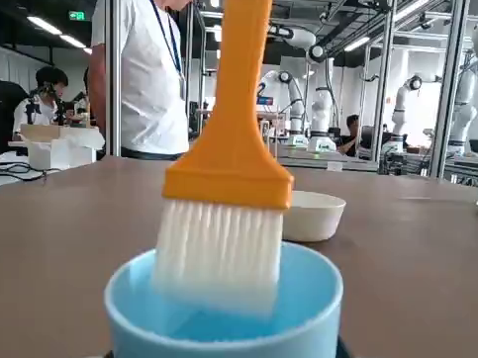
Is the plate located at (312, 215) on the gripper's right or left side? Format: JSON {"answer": "right"}
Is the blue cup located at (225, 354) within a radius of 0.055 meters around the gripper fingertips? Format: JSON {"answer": false}
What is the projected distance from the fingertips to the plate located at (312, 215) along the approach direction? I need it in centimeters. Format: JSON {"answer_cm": 29.8}
